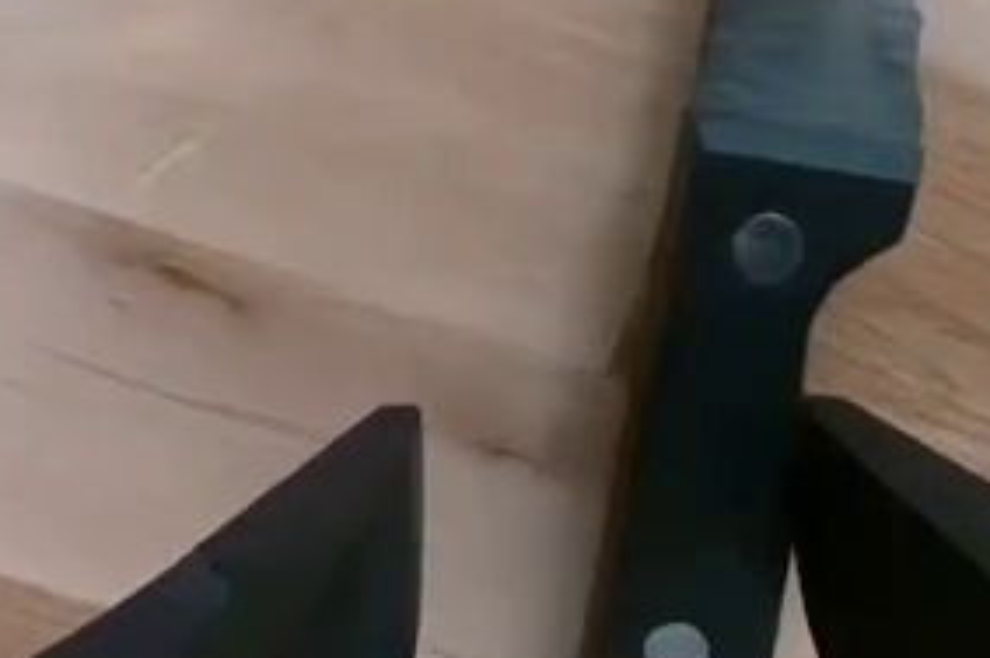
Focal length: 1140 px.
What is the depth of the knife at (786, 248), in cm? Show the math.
Real span ~ 1.3 cm
Edge pixels: (670, 227), (859, 262)
Apparent span = sqrt((859 - 670)**2 + (262 - 227)**2) = 192 px
Distance = focal length * real span / apparent span = 1140 * 1.3 / 192 = 7.7 cm
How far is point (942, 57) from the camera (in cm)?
7.6
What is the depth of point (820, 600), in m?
0.089
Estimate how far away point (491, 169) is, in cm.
8.0
